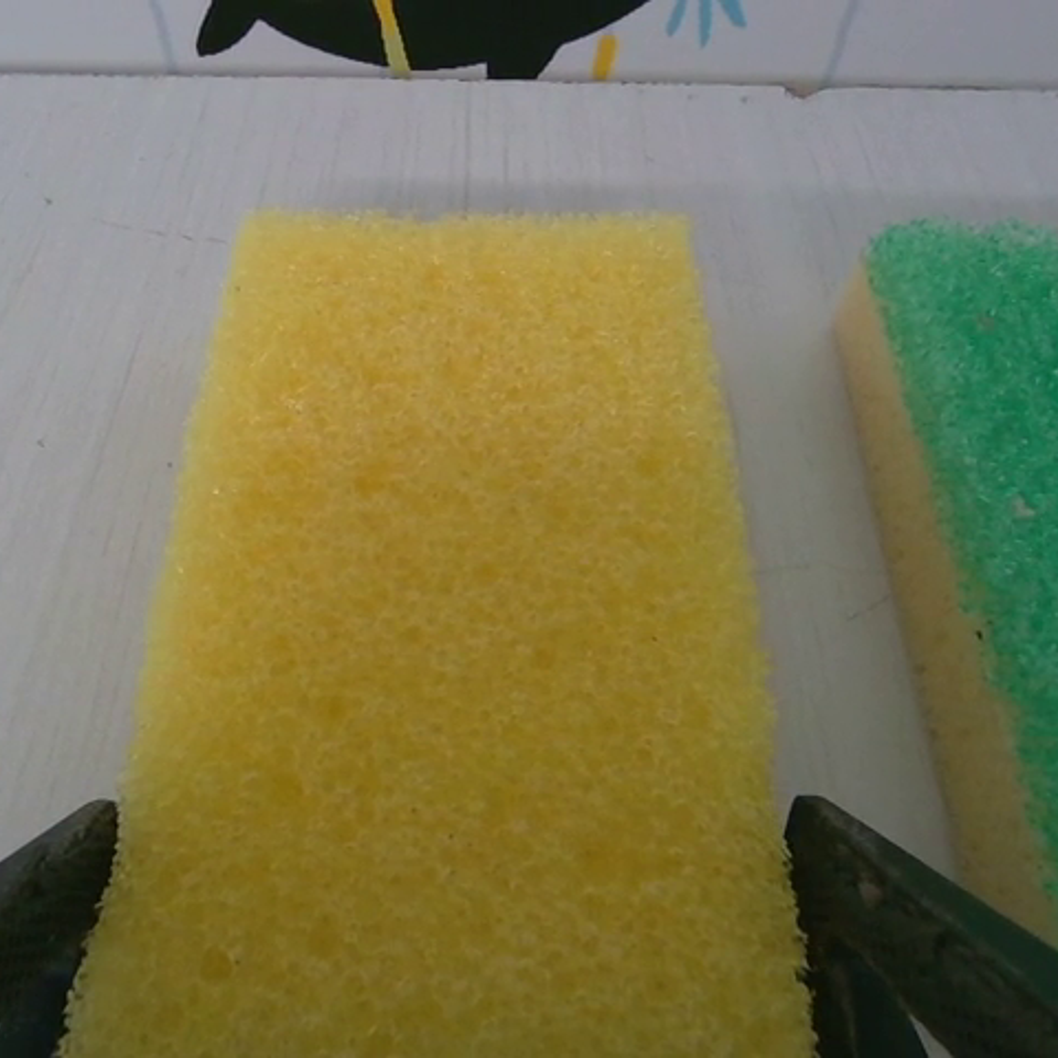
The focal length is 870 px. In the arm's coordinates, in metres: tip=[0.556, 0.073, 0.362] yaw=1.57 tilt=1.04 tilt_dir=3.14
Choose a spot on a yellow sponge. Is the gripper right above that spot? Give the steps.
Yellow sponge: at (446, 799)
Going straight down, the gripper lands at: (456, 845)
Error right in the picture ≈ -0.001 m
Error up in the picture ≈ 0.001 m
Picture right, in the arm's axes = (cos(yaw), sin(yaw)) = (cos(1.57), sin(1.57)) = (0.001, 1.000)
Picture up, in the arm's axes = (-sin(yaw), cos(yaw)) = (-1.000, 0.001)
Move = error right · picture right + error up · picture up = -0.001 · (0.001, 1.000) + 0.001 · (-1.000, 0.001) = (-0.001, -0.001) m
Target = tip + move = (0.556, 0.073) + (-0.001, -0.001) = (0.555, 0.072) m
Length of the move = √((-0.001)² + (-0.001)²) = 0.001 m
Lined up (within 0.02 m)? 0.001 < 0.02, so yes
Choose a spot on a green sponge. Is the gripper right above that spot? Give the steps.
Green sponge: at (986, 340)
Going straight down, the gripper lands at: (456, 845)
Error right in the picture ≈ 0.072 m
Error up in the picture ≈ 0.063 m
Picture right, in the arm's axes = (cos(yaw), sin(yaw)) = (cos(1.57), sin(1.57)) = (0.001, 1.000)
Picture up, in the arm's axes = (-sin(yaw), cos(yaw)) = (-1.000, 0.001)
Move = error right · picture right + error up · picture up = 0.072 · (0.001, 1.000) + 0.063 · (-1.000, 0.001) = (-0.063, 0.072) m
Target = tip + move = (0.556, 0.073) + (-0.063, 0.072) = (0.493, 0.145) m
Length of the move = √((-0.063)² + 0.072²) = 0.096 m
Lined up (within 0.02 m)? 0.096 ≥ 0.02, so no
